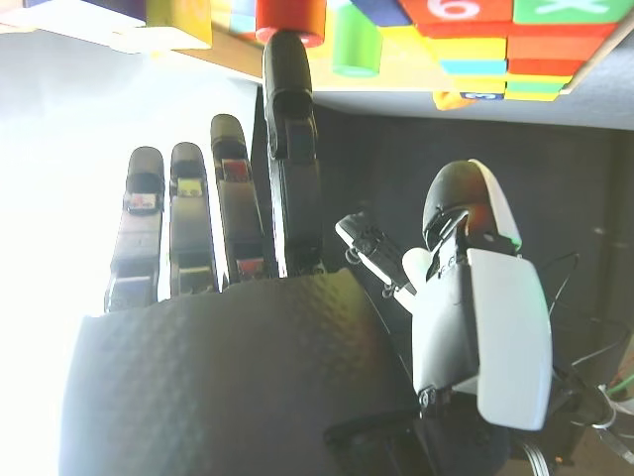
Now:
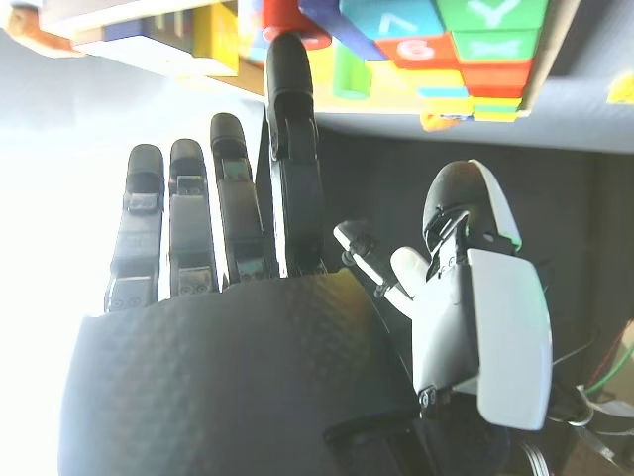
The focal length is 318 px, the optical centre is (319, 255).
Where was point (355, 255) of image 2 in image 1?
[359, 253]
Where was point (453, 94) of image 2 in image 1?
[486, 69]
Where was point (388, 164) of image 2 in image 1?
[394, 145]
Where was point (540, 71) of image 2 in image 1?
[609, 42]
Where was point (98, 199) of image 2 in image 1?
[78, 194]
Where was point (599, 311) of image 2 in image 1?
[614, 299]
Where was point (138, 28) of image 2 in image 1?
out of view
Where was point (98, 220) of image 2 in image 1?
[80, 217]
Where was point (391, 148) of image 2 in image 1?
[398, 128]
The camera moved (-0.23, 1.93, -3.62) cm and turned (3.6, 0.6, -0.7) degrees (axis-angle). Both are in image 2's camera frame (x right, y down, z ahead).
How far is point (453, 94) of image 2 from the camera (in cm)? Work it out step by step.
Same point in image 1: (486, 69)
Lens distortion: too large to triangulate
Depth ≈ 18.7 cm
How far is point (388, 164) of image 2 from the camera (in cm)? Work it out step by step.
Same point in image 1: (394, 145)
Lens distortion: small
With the camera's turn undone = (394, 145) rotated by (-3.6, -0.6, 0.7) degrees = (390, 168)
Disparity in y = 168 − 164 = 4 px, too small to triangulate
Depth ≈ 77.1 cm
